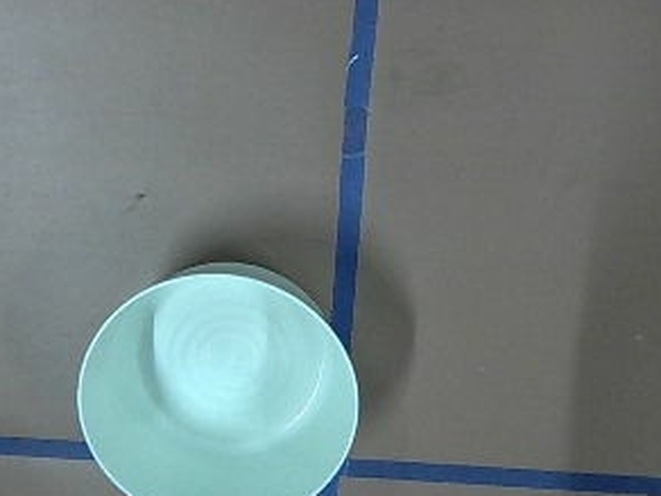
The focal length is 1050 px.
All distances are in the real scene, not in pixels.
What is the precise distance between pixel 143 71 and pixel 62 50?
35 mm

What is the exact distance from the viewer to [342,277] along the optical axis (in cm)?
47.8

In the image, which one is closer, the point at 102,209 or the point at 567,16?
the point at 567,16

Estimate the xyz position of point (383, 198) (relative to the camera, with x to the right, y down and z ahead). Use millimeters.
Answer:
(24, -22, 466)

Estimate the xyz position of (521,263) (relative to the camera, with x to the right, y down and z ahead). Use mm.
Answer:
(86, 7, 474)

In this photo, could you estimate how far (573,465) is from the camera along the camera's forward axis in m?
0.507

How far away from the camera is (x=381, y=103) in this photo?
452 millimetres

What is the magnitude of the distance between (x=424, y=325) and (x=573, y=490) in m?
0.113

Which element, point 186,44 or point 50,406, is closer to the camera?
point 186,44

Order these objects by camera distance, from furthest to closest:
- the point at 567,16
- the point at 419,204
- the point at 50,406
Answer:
the point at 50,406 → the point at 419,204 → the point at 567,16

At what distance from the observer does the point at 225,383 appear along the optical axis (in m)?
0.493

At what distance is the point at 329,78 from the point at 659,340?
0.640 feet

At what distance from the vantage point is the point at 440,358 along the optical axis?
490mm

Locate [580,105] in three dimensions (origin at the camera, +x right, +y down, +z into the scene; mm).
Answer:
(108, -62, 450)

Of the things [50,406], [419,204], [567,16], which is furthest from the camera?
[50,406]

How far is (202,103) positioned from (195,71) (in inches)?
0.55

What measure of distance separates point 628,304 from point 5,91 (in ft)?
0.959

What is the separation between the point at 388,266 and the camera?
476 millimetres

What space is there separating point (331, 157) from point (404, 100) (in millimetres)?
40

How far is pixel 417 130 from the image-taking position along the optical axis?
1.493 ft

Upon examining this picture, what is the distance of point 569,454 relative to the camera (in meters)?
0.505

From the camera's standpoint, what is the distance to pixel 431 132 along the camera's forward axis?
455mm
